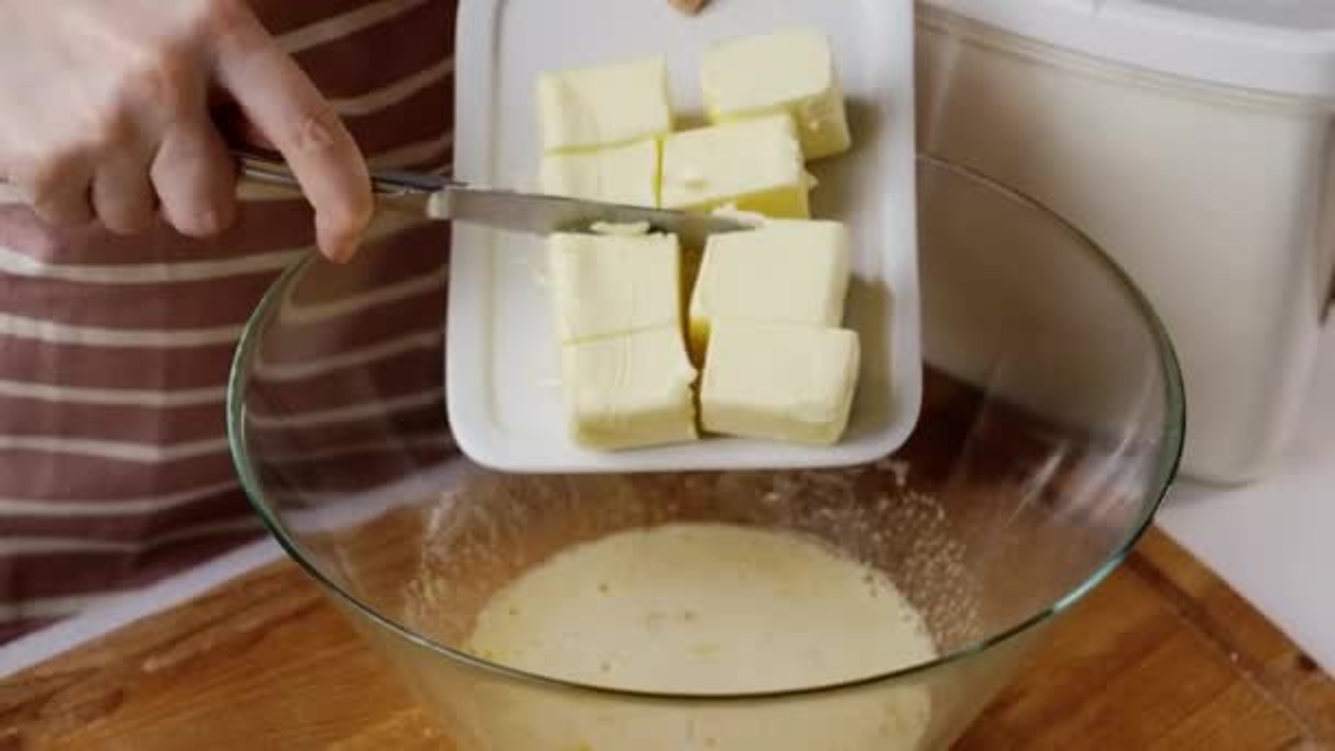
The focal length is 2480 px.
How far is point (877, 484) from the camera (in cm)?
77.3
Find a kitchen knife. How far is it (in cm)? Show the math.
Position in the image: (506, 205)
Edges: (242, 170), (752, 227)
Size in the image = √((752 − 242)² + (227 − 170)²) = 513 px
Actual size ≈ 14.2 cm
Distance from the camera = focal length × actual size / size in the image = 2480 × 14.2 / 513 = 68.6 cm
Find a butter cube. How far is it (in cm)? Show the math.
Position in the image: (780, 380)
Edges: (705, 380), (855, 383)
Size in the image = √((855 − 705)² + (383 − 380)²) = 150 px
Actual size ≈ 3.9 cm
Distance from the camera = focal length × actual size / size in the image = 2480 × 3.9 / 150 = 64.5 cm
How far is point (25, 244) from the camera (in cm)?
78.5
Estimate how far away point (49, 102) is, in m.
0.650
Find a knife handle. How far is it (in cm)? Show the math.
Position in the image: (288, 178)
Edges: (238, 165), (455, 183)
Size in the image = √((455 − 238)² + (183 − 165)²) = 218 px
Actual size ≈ 5.8 cm
Distance from the camera = focal length × actual size / size in the image = 2480 × 5.8 / 218 = 66.0 cm
